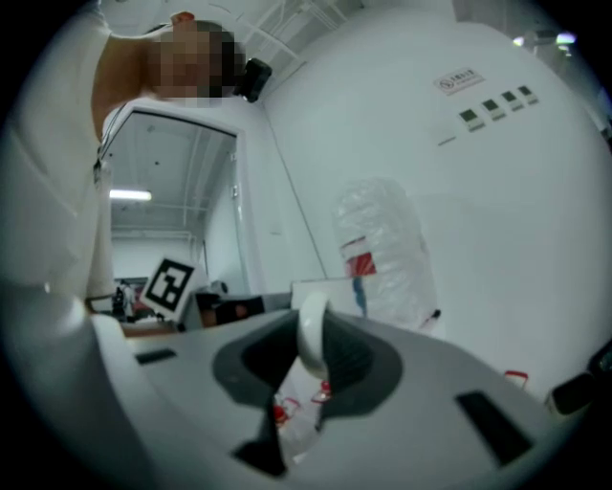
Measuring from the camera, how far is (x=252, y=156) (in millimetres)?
1000

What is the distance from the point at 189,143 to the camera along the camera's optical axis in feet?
5.375

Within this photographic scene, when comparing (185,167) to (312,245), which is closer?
(312,245)

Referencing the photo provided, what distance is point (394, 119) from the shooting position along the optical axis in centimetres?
46.5

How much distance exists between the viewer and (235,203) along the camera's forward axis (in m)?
0.858

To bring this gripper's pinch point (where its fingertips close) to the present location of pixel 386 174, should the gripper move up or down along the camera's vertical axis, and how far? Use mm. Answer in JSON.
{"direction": "up", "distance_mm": 329}

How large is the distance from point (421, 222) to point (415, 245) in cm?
20.0

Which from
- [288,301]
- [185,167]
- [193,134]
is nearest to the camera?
[288,301]

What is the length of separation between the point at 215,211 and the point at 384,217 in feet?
9.407

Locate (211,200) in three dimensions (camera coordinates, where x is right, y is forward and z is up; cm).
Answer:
(-209.7, 276.5, 90.5)

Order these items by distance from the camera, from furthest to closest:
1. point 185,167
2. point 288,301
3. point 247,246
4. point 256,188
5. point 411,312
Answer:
point 185,167 > point 256,188 > point 247,246 > point 411,312 > point 288,301

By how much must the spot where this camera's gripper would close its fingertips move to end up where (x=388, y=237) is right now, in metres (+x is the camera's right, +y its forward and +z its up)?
(0.199, 0.209, 0.062)

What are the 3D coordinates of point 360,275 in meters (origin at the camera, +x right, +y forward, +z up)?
(0.141, 0.363, -0.088)

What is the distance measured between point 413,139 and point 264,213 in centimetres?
87.9

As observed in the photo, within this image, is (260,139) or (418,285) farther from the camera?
(260,139)

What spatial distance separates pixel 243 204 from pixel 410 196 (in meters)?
0.864

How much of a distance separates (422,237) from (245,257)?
774mm

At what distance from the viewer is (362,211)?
1.172 feet

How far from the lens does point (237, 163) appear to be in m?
0.893

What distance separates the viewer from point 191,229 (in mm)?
3381

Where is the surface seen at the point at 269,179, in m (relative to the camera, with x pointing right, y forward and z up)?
(-0.290, 1.026, 0.473)

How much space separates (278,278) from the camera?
2.672ft

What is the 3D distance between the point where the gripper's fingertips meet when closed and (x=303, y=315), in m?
0.008

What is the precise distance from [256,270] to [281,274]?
6.00 inches

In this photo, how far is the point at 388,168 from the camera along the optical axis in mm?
511

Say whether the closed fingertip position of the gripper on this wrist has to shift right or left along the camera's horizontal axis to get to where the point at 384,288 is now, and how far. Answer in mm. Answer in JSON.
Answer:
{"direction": "right", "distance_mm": 194}

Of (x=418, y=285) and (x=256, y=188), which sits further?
(x=256, y=188)
